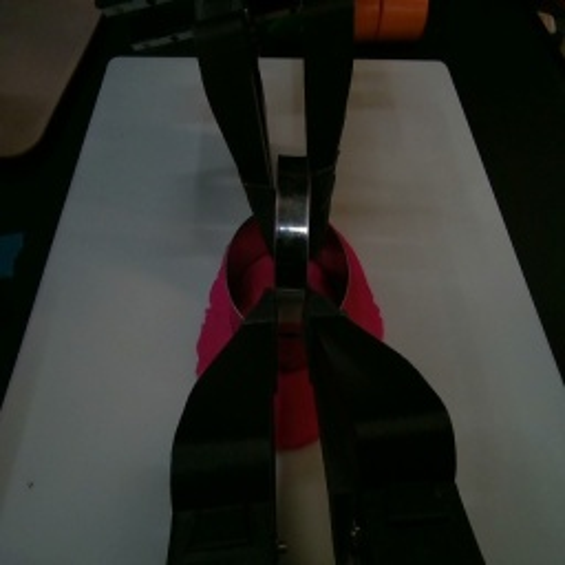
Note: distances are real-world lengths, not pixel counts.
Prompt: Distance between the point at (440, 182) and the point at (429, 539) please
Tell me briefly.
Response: About 0.193 m apart.

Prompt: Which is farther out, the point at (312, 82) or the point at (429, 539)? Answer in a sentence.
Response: The point at (312, 82) is further away.

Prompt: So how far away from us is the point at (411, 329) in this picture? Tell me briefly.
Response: Approximately 0.183 m.

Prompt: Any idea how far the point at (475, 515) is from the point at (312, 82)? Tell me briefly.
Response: Roughly 0.158 m.

